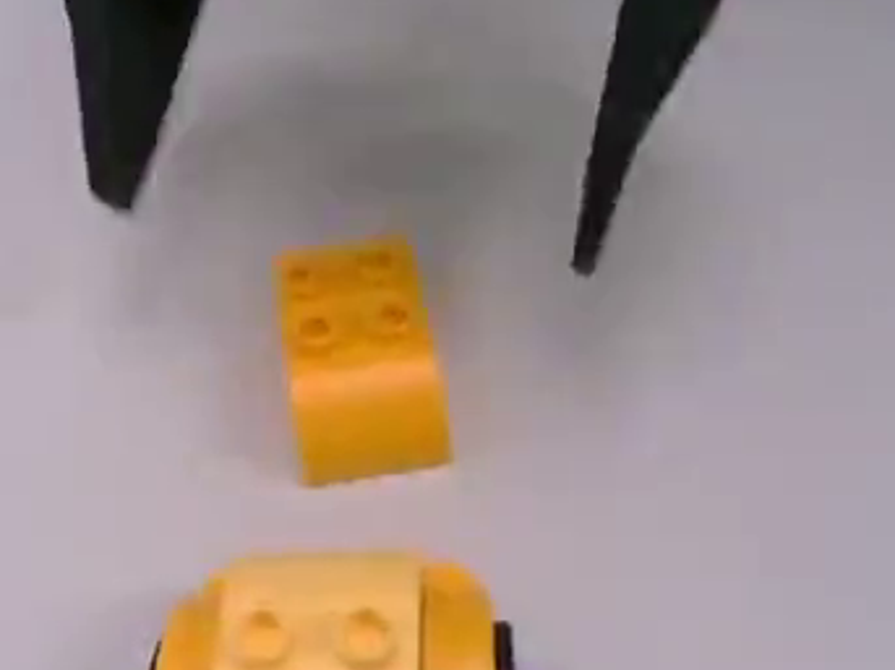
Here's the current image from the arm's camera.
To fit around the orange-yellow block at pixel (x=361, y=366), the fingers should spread 3.1 centimeters.
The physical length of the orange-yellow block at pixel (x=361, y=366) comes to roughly 5.4 centimeters.
